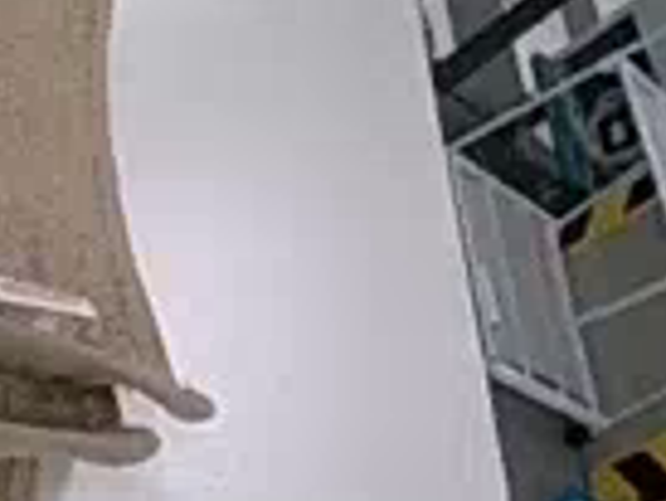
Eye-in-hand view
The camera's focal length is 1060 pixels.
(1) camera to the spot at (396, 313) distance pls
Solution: ~40.8 centimeters
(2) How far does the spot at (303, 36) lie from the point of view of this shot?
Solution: ~47.0 centimeters
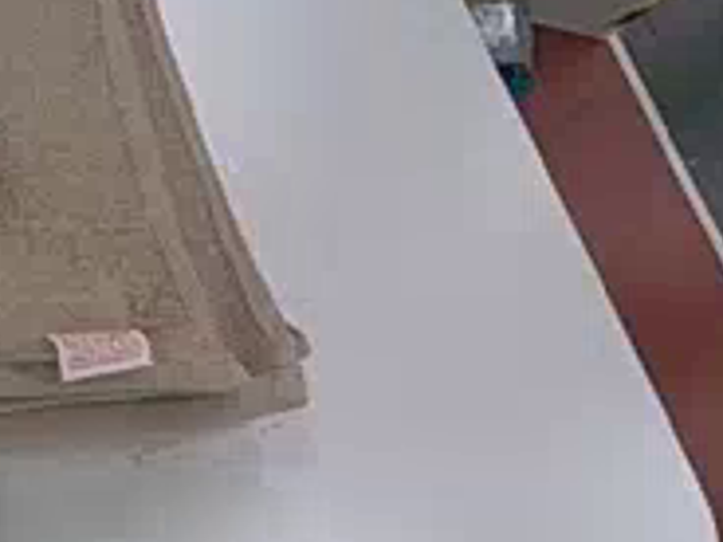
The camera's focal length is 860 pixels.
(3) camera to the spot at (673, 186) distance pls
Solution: ~283.8 centimeters
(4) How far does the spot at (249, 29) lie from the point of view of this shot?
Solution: ~40.3 centimeters
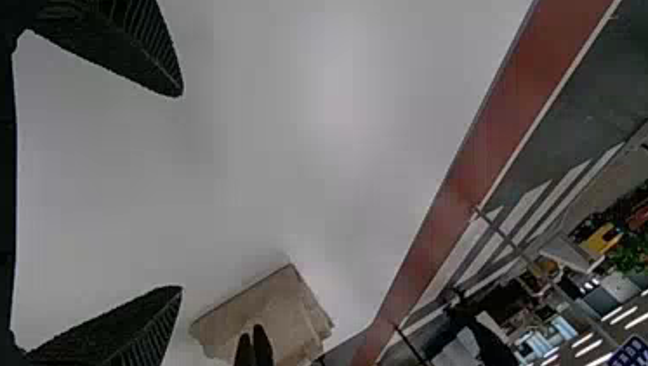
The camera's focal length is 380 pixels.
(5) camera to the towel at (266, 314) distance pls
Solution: ~57.3 centimeters
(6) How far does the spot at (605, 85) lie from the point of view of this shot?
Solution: ~329.5 centimeters
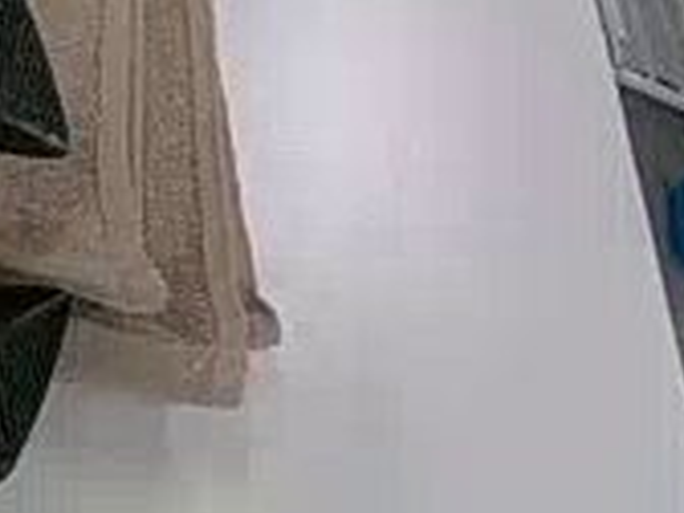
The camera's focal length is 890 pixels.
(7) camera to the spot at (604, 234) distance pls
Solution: ~38.1 centimeters
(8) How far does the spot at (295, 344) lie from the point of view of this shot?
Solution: ~26.9 centimeters
